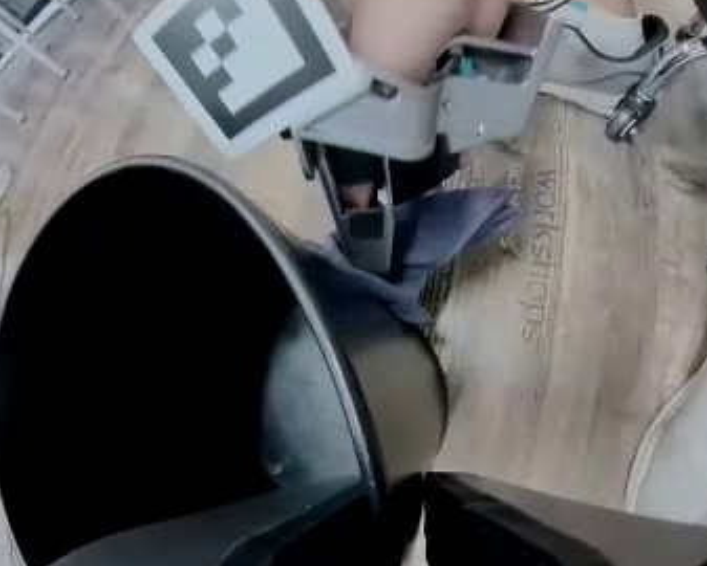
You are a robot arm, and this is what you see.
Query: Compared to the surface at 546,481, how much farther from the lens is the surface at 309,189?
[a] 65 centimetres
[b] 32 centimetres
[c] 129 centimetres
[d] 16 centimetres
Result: [d]
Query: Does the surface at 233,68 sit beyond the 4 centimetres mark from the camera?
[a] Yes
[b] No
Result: [a]
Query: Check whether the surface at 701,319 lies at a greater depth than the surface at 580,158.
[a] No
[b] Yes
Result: [a]
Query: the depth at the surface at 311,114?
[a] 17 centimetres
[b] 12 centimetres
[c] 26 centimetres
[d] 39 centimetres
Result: [b]
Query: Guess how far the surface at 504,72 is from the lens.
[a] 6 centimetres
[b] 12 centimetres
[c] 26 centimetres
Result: [b]
